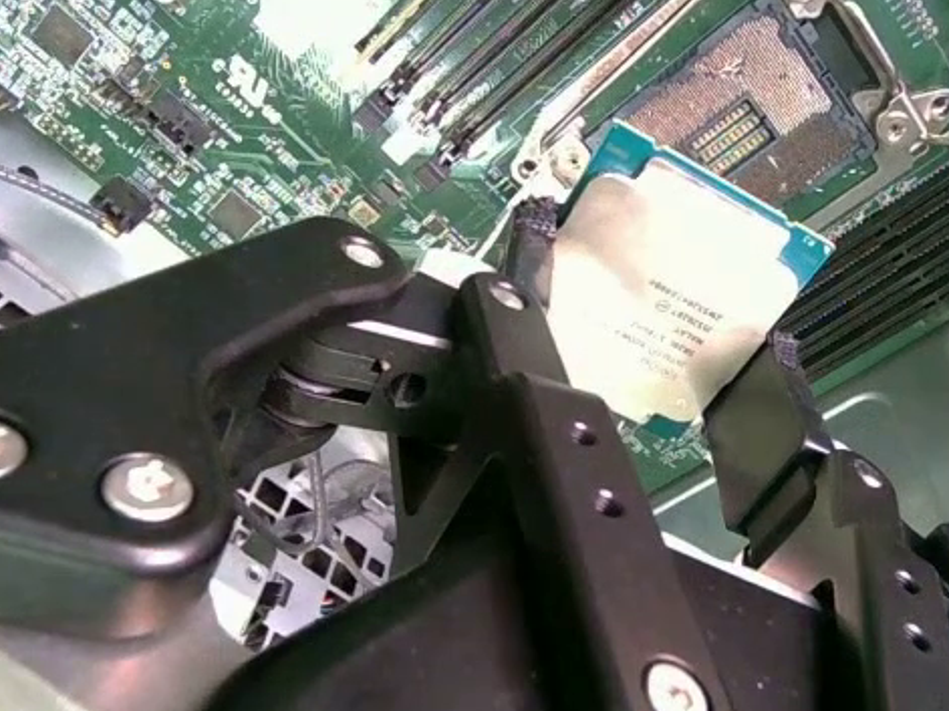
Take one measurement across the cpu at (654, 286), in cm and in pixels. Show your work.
Actual size: about 4.4 cm
Endpoints: (558, 230), (756, 346)
Size in the image = sqrt((756 - 558)^2 + (346 - 230)^2) = 229 px
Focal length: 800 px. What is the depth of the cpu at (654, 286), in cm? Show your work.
Distance = focal length * actual size / size in the image = 800 * 4.4 / 229 = 15.4 cm
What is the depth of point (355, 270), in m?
0.103
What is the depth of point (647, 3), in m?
0.192
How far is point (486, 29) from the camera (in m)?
0.195
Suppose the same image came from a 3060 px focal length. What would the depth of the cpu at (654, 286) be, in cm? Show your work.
Distance = focal length * actual size / size in the image = 3060 * 4.4 / 229 = 58.8 cm
